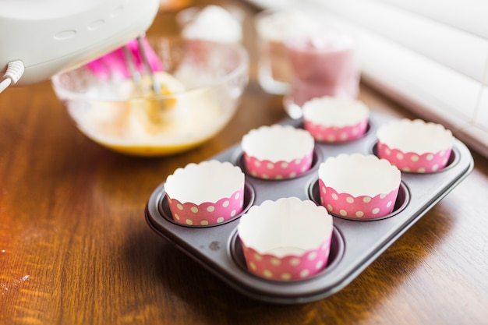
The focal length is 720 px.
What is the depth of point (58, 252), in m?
0.623
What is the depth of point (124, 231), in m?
0.645
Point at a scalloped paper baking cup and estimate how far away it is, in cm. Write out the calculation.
Position in the image: (286, 238)
Opposite edges: (241, 241), (331, 236)
Size in pixels = √((331 − 241)² + (241 − 236)²) = 90 px
True size ≈ 7.4 cm
Depth = focal length × true size ÷ size in pixels = 720 × 7.4 ÷ 90 = 59.2 cm
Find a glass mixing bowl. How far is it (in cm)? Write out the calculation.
Position in the image: (166, 111)
Opposite edges: (71, 117), (247, 79)
Size in pixels = √((247 − 71)² + (117 − 79)²) = 180 px
True size ≈ 18.6 cm
Depth = focal length × true size ÷ size in pixels = 720 × 18.6 ÷ 180 = 74.4 cm
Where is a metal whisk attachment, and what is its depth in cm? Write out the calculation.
Position in the image: (145, 63)
Opposite edges: (126, 45), (154, 93)
Size in pixels = √((154 − 126)² + (93 − 45)²) = 56 px
True size ≈ 5.9 cm
Depth = focal length × true size ÷ size in pixels = 720 × 5.9 ÷ 56 = 75.9 cm
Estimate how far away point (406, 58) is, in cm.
82.1
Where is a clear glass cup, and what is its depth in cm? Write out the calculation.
Position in the image: (321, 68)
Opposite edges: (284, 107), (351, 36)
Size in pixels = √((351 − 284)² + (107 − 36)²) = 98 px
True size ≈ 10.8 cm
Depth = focal length × true size ÷ size in pixels = 720 × 10.8 ÷ 98 = 79.3 cm
